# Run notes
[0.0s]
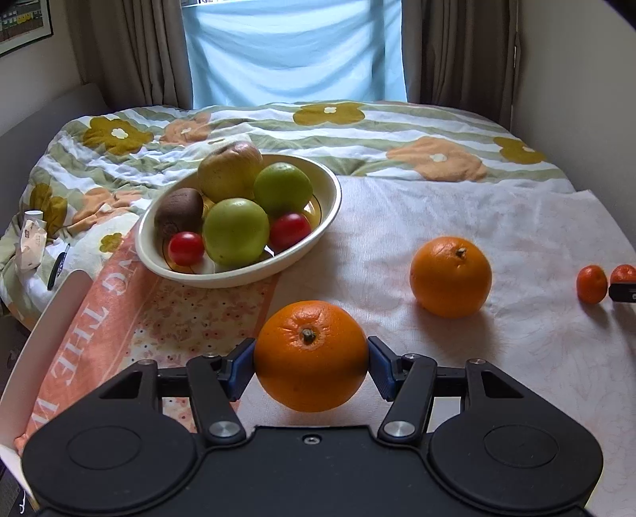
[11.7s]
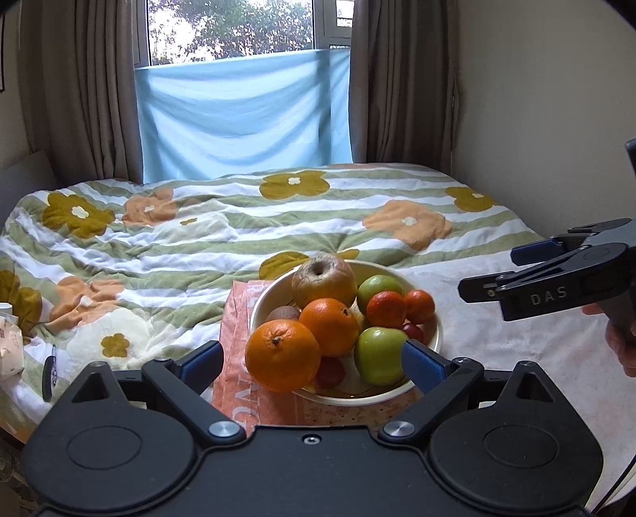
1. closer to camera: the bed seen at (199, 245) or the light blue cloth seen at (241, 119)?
the bed
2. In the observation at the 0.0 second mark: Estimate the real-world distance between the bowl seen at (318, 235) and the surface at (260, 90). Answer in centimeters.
approx. 147.1 cm
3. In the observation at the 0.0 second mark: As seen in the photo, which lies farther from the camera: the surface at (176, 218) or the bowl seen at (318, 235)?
the surface at (176, 218)
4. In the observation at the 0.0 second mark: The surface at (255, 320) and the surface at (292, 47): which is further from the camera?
the surface at (292, 47)
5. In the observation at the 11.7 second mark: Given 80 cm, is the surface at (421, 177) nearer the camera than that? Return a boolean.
false
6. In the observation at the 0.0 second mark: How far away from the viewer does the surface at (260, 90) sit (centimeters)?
approx. 131.3 cm
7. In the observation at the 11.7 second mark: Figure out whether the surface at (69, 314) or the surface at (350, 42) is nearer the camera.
the surface at (69, 314)
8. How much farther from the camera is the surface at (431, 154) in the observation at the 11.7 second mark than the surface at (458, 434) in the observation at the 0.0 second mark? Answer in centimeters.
138.1 cm
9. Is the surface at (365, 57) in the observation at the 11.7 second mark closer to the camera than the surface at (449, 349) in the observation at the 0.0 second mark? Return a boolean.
false
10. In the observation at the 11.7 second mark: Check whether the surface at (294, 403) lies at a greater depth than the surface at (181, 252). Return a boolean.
false
